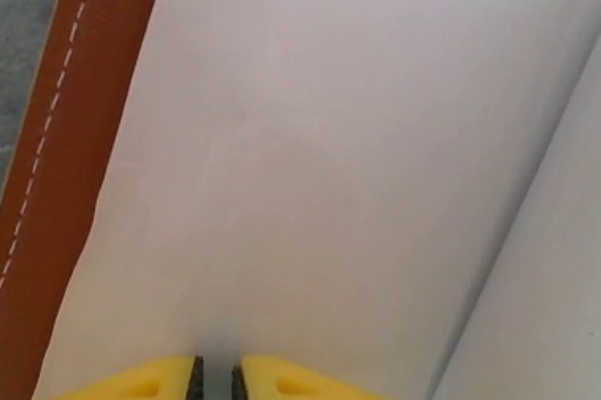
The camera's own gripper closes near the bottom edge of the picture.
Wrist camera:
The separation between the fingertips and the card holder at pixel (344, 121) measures 0.044 m.
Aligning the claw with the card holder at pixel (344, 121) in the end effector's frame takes 0.017 m right and 0.038 m up.
